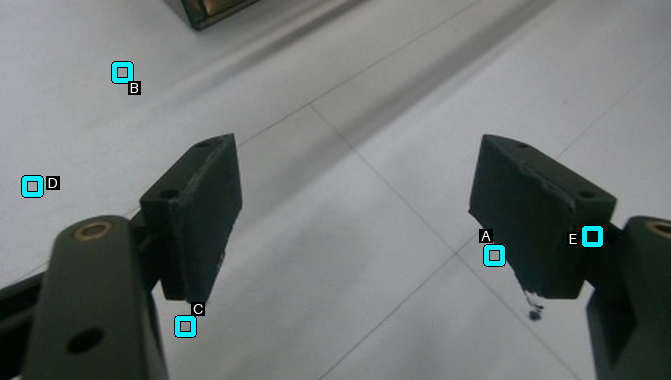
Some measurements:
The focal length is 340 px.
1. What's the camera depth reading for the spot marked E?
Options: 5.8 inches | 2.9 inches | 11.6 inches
2.9 inches
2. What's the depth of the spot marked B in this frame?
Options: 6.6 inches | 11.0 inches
6.6 inches
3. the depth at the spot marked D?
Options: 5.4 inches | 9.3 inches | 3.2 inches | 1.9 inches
5.4 inches
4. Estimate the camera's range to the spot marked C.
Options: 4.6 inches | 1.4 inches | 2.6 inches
4.6 inches
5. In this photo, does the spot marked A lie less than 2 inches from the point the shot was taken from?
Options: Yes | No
No
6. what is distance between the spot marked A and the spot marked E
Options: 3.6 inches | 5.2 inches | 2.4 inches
2.4 inches
